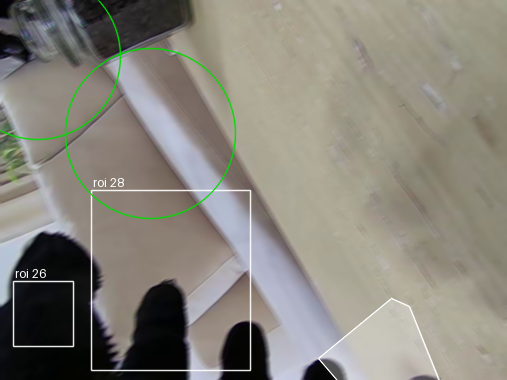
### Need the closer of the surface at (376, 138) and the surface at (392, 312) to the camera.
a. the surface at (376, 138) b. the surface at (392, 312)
a. the surface at (376, 138)

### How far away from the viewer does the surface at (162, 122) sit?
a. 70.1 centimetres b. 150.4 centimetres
a. 70.1 centimetres

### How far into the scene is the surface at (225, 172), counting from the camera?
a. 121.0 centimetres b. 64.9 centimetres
b. 64.9 centimetres

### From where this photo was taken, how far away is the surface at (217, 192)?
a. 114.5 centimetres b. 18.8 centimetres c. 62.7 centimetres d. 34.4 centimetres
c. 62.7 centimetres

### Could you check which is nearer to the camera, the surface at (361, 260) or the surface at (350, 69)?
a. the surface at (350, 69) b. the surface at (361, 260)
a. the surface at (350, 69)

